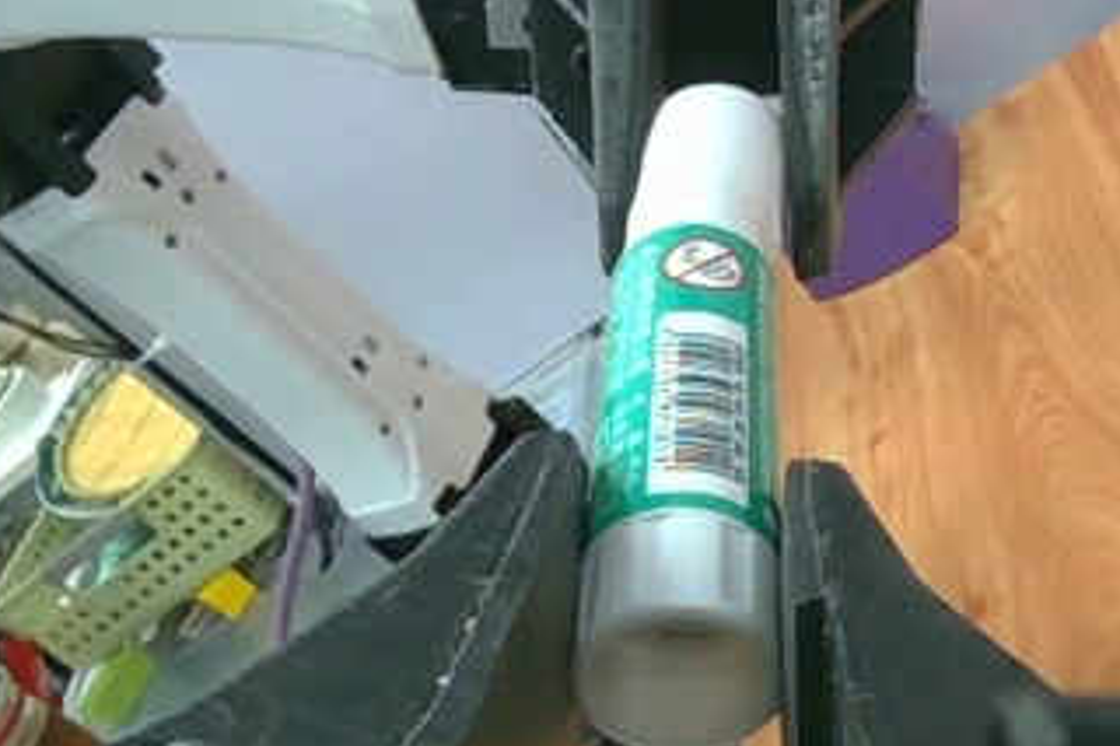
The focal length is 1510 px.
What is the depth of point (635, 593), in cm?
10.3
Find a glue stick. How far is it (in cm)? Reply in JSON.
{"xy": [666, 383], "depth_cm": 15.1}
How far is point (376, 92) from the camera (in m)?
0.880
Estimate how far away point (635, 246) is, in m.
0.176
